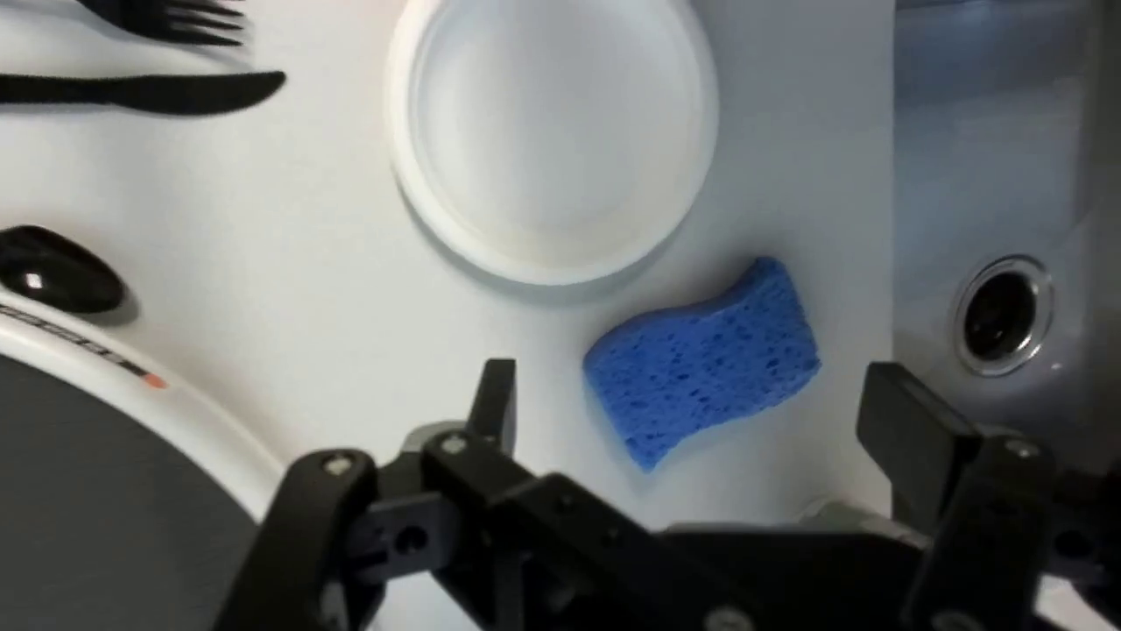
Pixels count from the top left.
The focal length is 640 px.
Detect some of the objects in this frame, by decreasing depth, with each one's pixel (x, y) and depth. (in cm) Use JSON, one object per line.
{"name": "metal sink", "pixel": [1008, 140], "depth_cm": 57.7}
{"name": "blue sponge", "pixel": [661, 378], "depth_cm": 32.0}
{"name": "white plate", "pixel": [547, 142], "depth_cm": 29.6}
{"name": "black plastic knife", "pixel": [165, 95], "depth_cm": 25.4}

